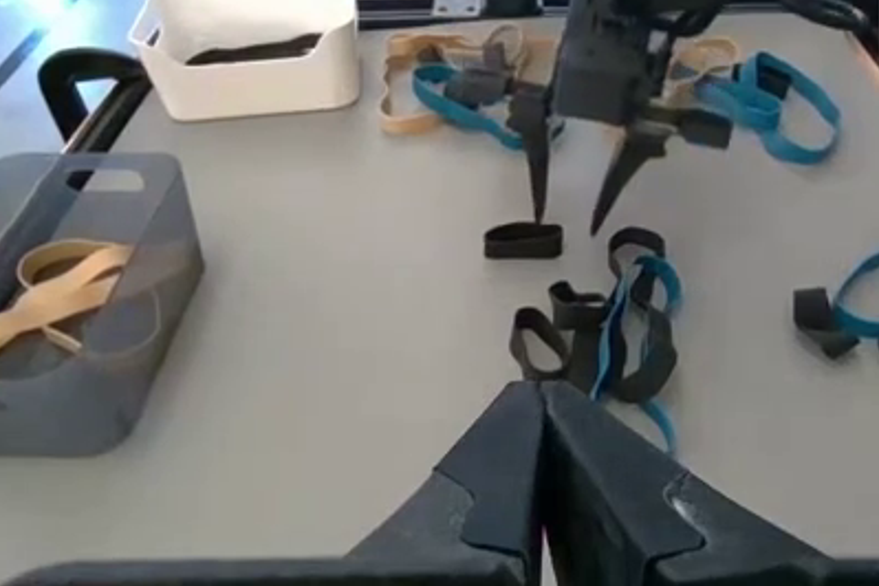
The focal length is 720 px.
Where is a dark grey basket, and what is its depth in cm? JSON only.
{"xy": [47, 404], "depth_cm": 36.7}
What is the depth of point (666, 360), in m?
0.416
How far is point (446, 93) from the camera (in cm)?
63.2
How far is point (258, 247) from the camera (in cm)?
52.5
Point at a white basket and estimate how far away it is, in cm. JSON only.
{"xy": [208, 12], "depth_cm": 71.9}
